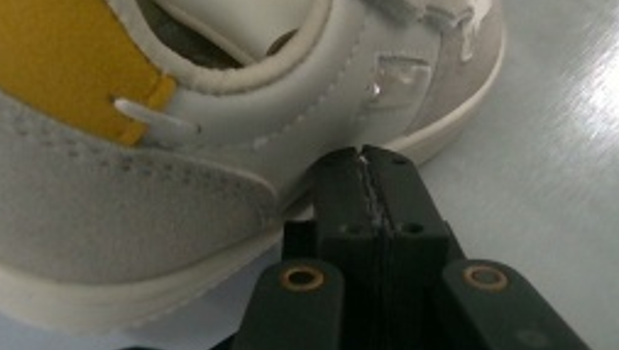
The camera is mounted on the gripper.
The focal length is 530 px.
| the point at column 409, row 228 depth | 80 mm. |
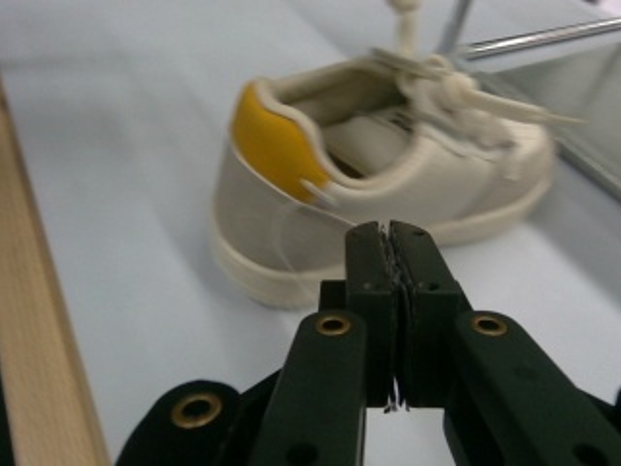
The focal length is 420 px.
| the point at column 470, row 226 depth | 165 mm. |
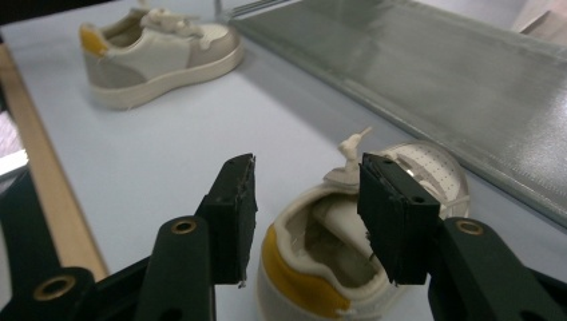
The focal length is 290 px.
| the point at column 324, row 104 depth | 287 mm. |
